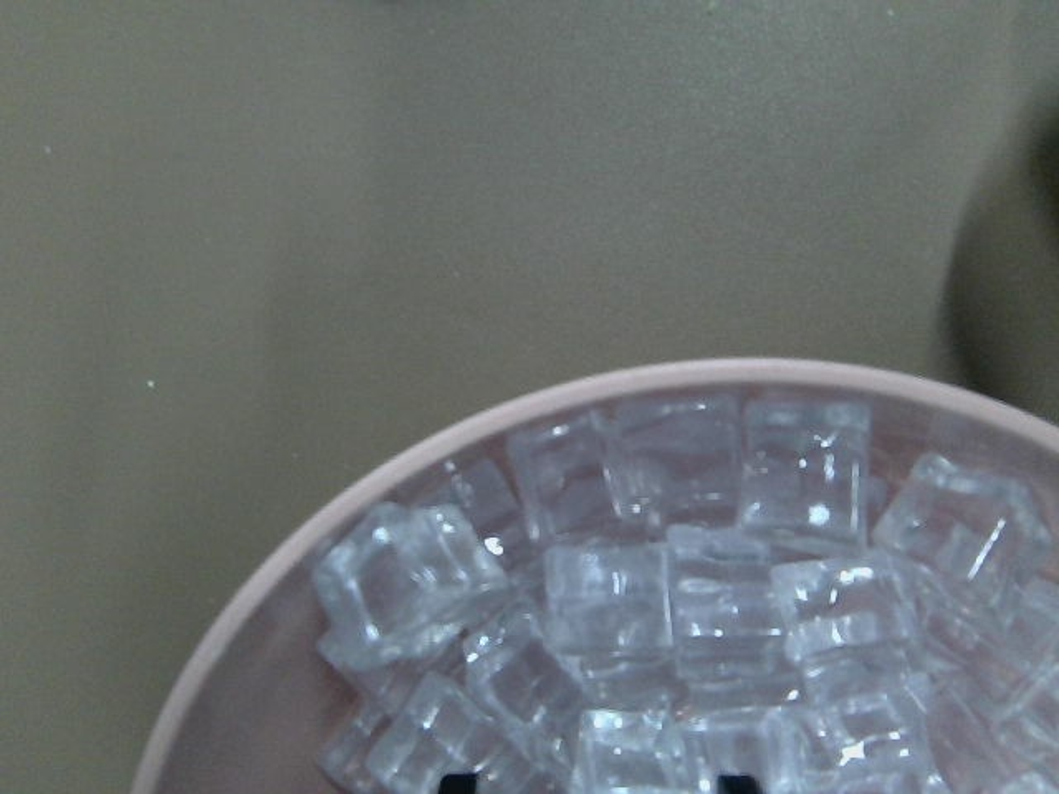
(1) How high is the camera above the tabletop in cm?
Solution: The camera is at 21.0 cm.
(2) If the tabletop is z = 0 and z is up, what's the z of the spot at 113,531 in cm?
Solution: Its height is 0.0 cm.
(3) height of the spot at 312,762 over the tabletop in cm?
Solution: Its height is 6.4 cm.
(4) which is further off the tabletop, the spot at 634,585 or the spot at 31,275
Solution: The spot at 634,585 is higher.
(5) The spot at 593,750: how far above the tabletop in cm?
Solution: It's 6.8 cm up.
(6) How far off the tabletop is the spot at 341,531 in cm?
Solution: It's 6.9 cm up.
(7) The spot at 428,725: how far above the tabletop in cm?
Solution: It's 6.5 cm up.
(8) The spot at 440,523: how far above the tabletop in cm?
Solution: Its height is 6.3 cm.
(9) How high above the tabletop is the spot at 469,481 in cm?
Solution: Its height is 6.1 cm.
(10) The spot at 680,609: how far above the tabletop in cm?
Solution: It's 6.7 cm up.
